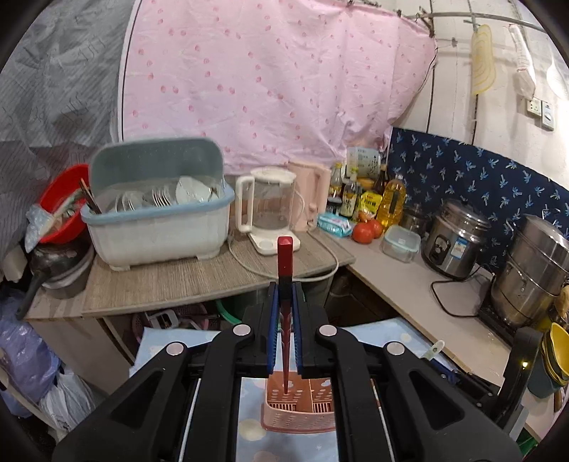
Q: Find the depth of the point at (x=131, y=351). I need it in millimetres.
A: 493
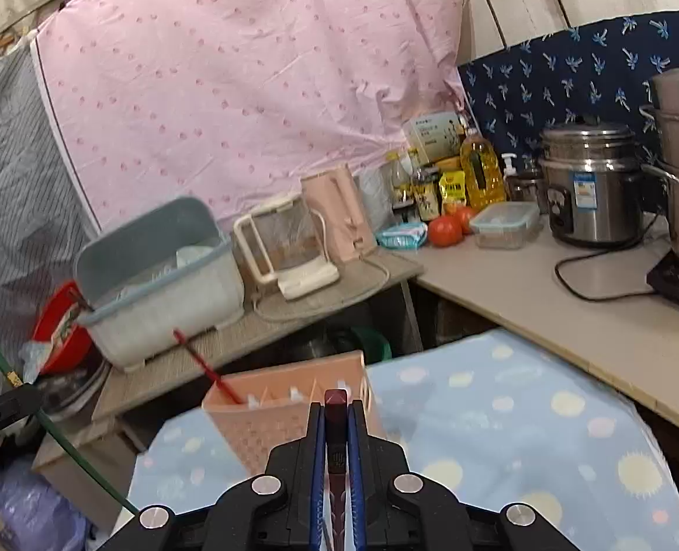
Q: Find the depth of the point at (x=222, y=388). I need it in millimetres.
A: 416
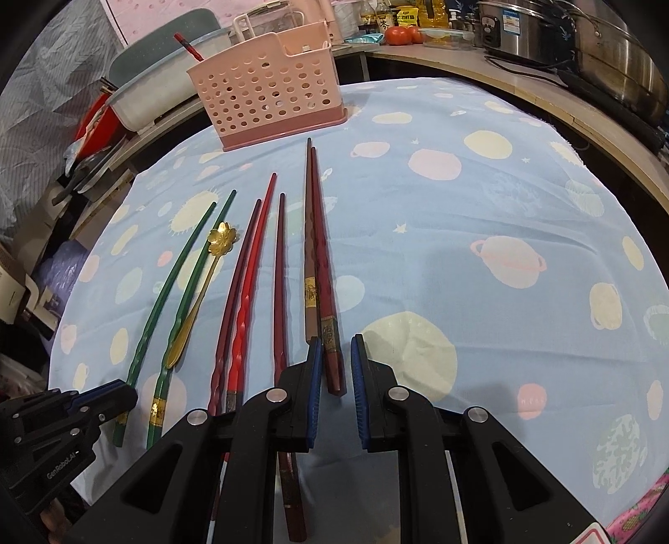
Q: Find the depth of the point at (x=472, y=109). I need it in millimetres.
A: 263
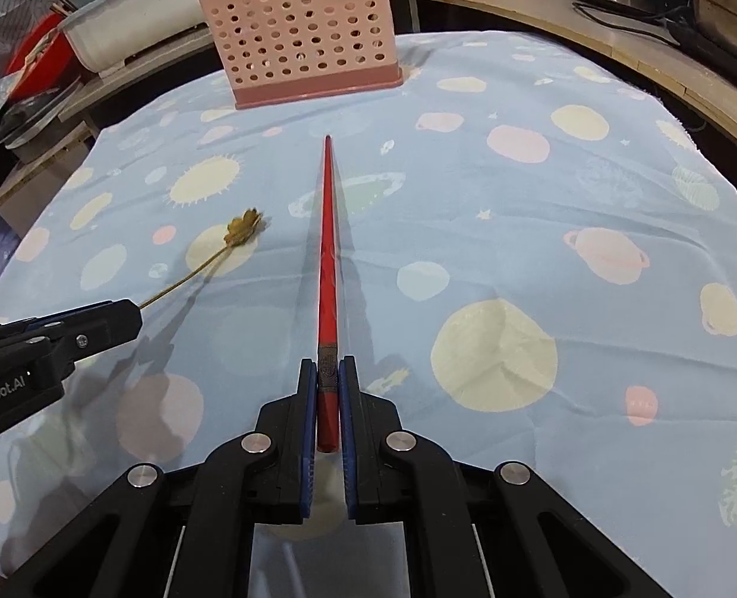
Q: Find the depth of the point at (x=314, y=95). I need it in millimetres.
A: 331
